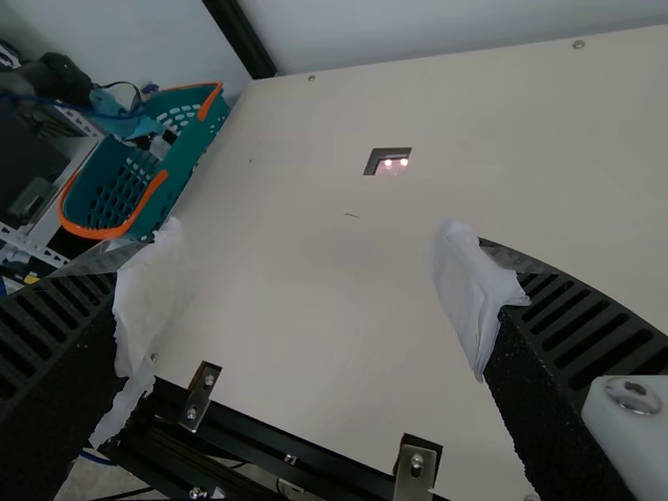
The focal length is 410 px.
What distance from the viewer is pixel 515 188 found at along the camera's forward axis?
48.3cm

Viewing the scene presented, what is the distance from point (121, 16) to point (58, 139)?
64.1 centimetres

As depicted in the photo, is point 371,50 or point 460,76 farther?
point 371,50

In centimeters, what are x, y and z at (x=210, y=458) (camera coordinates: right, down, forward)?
(-14.7, 24.7, 48.0)

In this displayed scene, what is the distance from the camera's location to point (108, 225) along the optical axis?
87.2cm

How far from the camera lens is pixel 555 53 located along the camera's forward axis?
0.561m

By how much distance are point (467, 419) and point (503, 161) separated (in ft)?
1.014

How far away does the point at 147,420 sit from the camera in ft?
1.771

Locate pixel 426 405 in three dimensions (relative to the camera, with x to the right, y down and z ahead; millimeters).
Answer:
(90, 153, 401)

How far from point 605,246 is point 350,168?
342 mm

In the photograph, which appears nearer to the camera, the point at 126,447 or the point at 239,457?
the point at 239,457

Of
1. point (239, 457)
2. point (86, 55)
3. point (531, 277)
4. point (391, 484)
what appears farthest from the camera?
point (86, 55)

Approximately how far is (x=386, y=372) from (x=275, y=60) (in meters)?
0.693

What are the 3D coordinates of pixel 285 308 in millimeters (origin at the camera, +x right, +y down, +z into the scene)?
(-63, 76, 528)

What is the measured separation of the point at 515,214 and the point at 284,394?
13.16 inches

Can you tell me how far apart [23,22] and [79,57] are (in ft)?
0.445

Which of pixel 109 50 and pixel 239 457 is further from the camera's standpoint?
pixel 109 50

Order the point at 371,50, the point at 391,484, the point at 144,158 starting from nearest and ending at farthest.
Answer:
1. the point at 391,484
2. the point at 371,50
3. the point at 144,158

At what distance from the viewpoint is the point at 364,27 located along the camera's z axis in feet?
2.332

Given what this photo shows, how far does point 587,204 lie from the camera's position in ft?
1.438

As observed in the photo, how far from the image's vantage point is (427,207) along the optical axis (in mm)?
520

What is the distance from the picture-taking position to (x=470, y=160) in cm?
52.9

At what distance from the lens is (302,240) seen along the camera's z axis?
0.576m
